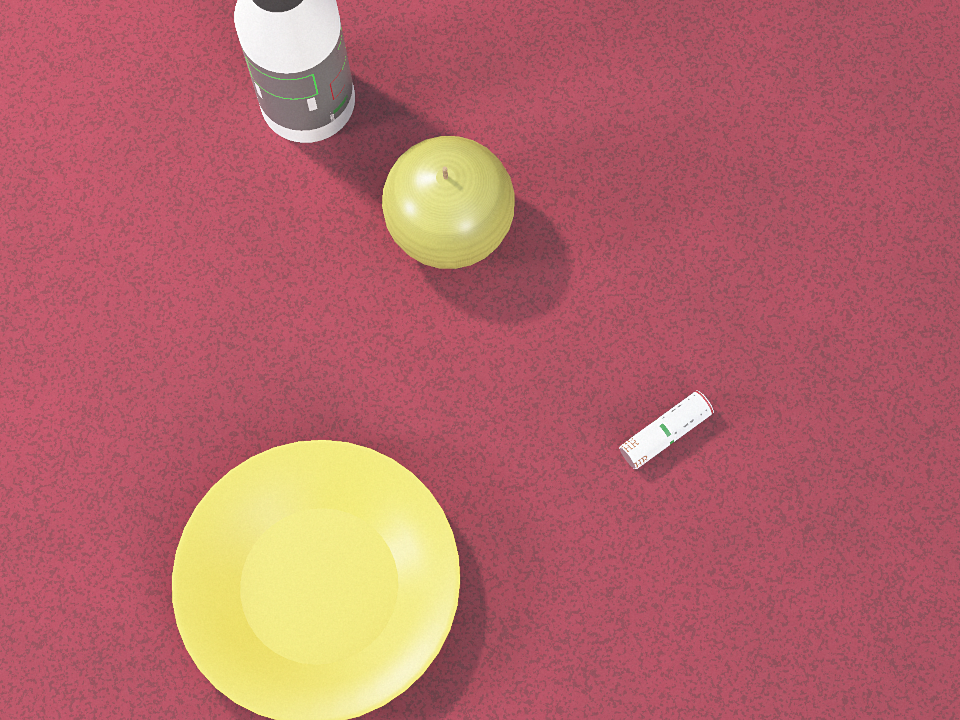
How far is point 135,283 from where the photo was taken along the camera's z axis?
1011 mm

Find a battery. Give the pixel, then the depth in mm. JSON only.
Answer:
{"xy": [666, 429], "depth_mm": 961}

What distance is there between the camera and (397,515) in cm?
95.4

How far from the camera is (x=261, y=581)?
3.124 ft

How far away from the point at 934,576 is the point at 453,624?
0.240m

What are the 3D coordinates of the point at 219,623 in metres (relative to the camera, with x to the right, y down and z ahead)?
(-0.128, 0.130, 0.939)

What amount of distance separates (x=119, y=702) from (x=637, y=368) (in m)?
0.311

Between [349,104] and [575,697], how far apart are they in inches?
13.32

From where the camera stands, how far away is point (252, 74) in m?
0.983

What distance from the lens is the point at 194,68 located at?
1.051 m

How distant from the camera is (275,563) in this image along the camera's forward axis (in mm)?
955

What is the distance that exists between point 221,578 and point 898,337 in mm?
368

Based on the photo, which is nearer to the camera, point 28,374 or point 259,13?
point 259,13

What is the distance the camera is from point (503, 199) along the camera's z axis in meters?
0.967

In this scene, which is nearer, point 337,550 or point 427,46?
point 337,550

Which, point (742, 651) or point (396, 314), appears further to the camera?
point (396, 314)

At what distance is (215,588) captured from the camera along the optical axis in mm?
945

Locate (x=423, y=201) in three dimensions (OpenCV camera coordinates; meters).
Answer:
(-0.028, -0.079, 0.955)
